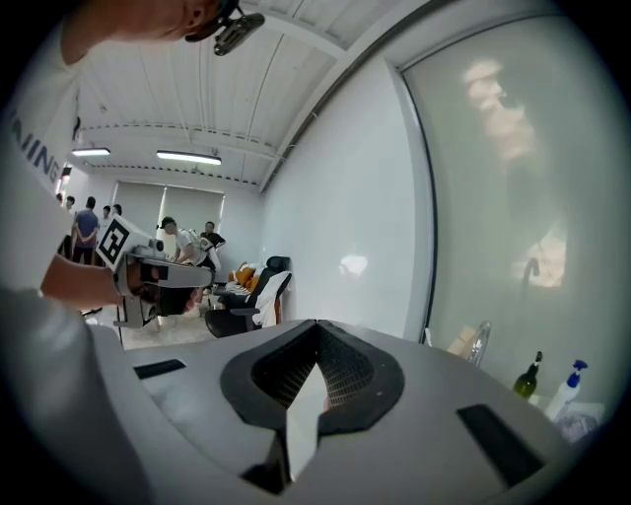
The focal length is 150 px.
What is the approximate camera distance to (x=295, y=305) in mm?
1358

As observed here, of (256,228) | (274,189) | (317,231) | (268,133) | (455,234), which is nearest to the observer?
(455,234)

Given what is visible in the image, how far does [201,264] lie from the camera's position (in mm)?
1918

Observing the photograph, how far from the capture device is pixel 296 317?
1.316m

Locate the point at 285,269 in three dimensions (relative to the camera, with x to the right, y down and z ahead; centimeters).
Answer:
(-34.4, 21.8, 160.1)

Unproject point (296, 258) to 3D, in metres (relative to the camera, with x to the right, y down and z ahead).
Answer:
(-0.199, 0.087, 1.423)

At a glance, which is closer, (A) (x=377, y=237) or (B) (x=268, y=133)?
(A) (x=377, y=237)

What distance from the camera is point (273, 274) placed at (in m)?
1.595

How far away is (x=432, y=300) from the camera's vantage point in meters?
0.549

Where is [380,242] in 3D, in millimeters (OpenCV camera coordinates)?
(276, -34, 626)

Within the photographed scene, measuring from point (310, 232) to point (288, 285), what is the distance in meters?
0.634

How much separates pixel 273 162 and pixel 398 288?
2.687 m

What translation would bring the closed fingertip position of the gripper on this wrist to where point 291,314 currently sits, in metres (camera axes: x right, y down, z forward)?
(-0.251, 0.594, 1.316)

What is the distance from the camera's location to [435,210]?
561 millimetres

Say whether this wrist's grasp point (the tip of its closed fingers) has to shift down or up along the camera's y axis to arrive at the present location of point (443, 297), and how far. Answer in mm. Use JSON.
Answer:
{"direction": "down", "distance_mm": 149}

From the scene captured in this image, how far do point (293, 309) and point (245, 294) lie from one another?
3.912ft

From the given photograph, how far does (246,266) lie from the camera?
266.0 cm

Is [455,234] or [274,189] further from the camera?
[274,189]

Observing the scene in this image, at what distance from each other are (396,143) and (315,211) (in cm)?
76.2

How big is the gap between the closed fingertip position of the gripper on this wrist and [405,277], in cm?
52.5

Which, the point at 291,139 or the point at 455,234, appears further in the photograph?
the point at 291,139

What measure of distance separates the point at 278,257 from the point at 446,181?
5.137ft

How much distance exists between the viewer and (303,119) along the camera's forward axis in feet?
4.575

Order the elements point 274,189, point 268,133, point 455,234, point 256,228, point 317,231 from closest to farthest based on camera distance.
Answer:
point 455,234, point 317,231, point 268,133, point 274,189, point 256,228

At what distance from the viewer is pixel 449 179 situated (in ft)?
1.628

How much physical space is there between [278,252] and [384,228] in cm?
161.5

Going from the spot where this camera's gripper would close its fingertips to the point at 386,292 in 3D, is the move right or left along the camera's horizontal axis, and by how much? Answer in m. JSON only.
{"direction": "right", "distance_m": 0.294}
